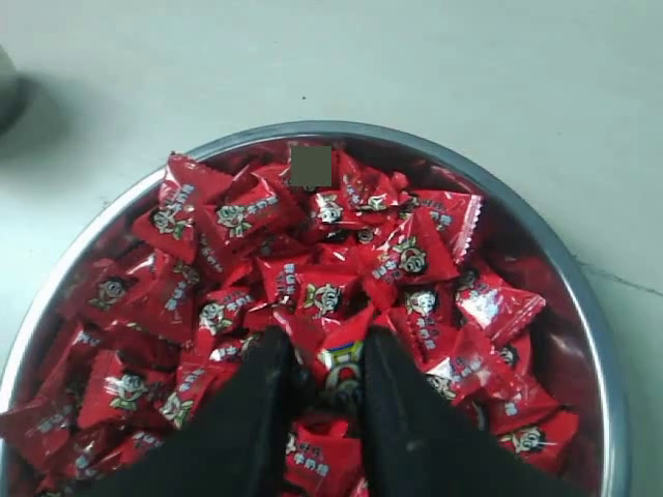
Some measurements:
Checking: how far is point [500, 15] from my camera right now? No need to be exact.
29 cm.
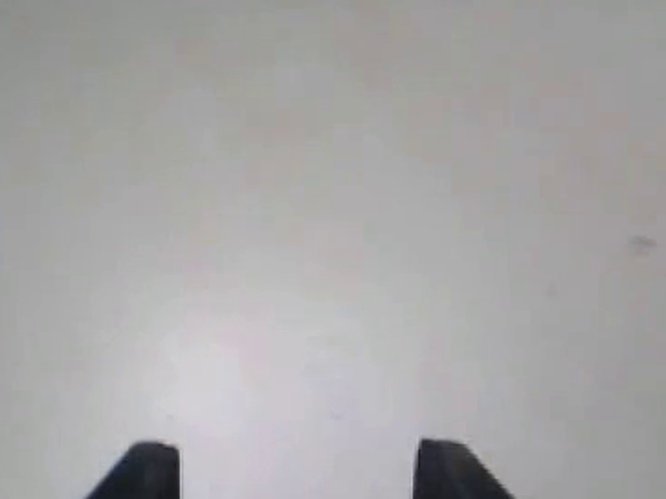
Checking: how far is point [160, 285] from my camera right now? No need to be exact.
35 cm.
